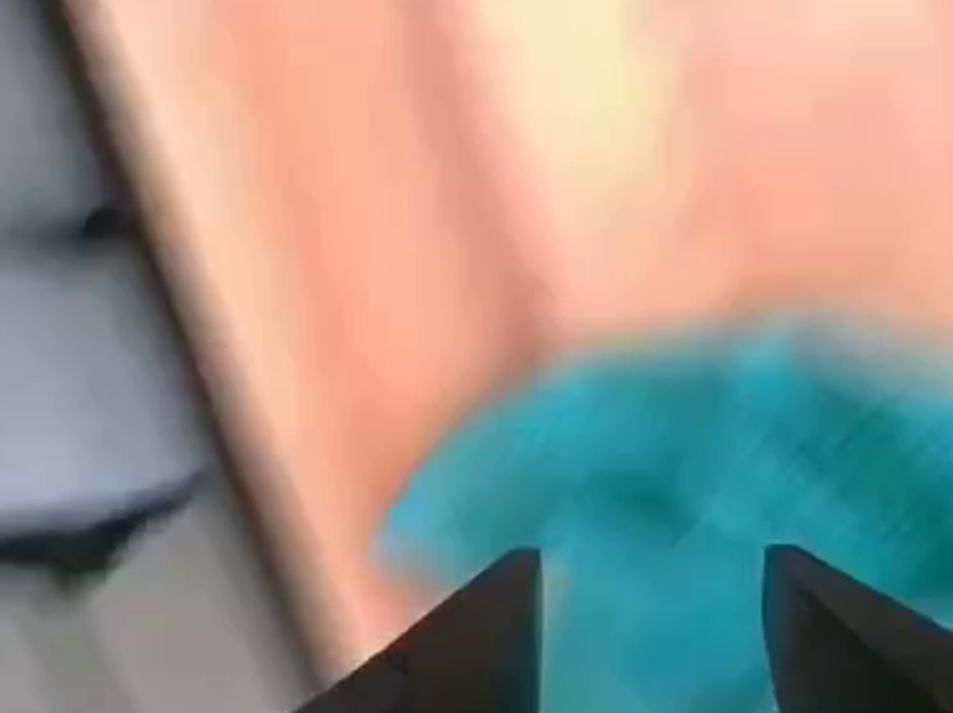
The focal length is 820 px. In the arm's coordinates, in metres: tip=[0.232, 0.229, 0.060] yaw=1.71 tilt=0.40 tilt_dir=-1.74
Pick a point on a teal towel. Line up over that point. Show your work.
Teal towel: at (772, 492)
Going straight down, the gripper lands at: (754, 462)
Gap right in the image ≈ 0.003 m
Gap up in the image ≈ -0.006 m
Image right, in the arm's axes = (cos(yaw), sin(yaw)) = (cos(1.71), sin(1.71)) = (-0.139, 0.990)
Image up, in the arm's axes = (-sin(yaw), cos(yaw)) = (-0.990, -0.139)
Move = gap right × image right + gap up × image up = 0.003 × (-0.139, 0.990) + (-0.006) × (-0.990, -0.139) = (0.006, 0.004) m
Target = tip + move = (0.232, 0.229) + (0.006, 0.004) = (0.238, 0.233) m
Distance to move = √(0.006² + 0.004²) = 0.007 m
Already lined up (within 0.02 m)? 0.007 < 0.02, so yes
